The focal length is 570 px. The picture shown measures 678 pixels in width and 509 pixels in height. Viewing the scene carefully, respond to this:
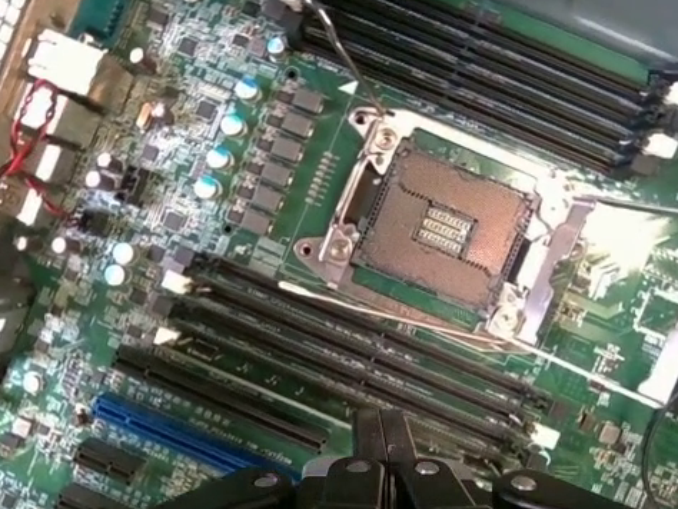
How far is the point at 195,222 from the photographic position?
0.226 m

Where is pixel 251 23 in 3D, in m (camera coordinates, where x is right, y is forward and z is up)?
(-0.035, 0.227, 0.092)

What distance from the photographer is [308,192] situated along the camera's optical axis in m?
0.225

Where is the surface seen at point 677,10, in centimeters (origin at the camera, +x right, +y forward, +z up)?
(11.3, 18.8, 8.1)

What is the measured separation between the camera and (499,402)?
8.61 inches

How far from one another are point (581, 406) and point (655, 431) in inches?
1.05

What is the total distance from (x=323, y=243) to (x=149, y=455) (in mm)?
112

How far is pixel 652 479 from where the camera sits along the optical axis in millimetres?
219

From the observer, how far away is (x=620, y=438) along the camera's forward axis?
8.65 inches

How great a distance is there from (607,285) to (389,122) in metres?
0.107

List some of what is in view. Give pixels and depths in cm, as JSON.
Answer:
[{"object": "CPU socket", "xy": [444, 228], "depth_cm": 22.3}]

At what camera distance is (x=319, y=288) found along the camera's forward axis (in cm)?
22.4

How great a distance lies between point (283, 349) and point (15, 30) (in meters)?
0.147

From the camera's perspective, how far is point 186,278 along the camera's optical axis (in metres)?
0.210

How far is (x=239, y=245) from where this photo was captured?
0.740 feet
